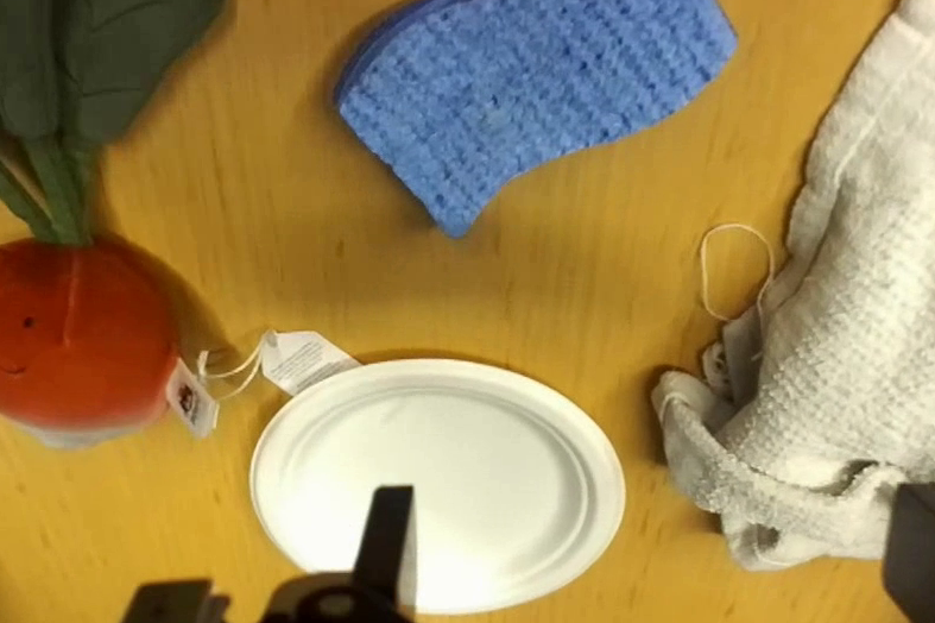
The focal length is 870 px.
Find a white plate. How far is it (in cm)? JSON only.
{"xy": [454, 472], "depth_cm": 39.3}
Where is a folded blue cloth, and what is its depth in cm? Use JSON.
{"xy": [537, 85], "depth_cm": 24.9}
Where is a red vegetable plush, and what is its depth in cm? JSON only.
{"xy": [63, 335], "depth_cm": 28.9}
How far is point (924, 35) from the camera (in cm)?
24.9
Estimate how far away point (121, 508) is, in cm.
42.8
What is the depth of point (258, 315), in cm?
34.5
